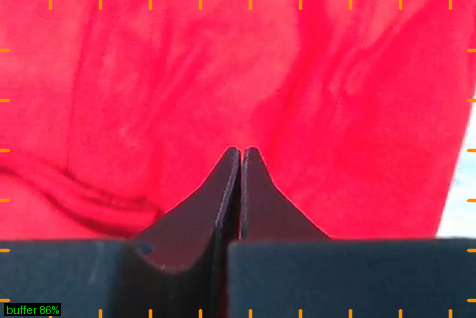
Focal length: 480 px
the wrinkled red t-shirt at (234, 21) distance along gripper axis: 0.090 metres
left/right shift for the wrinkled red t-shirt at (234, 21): left: 0.005 metres
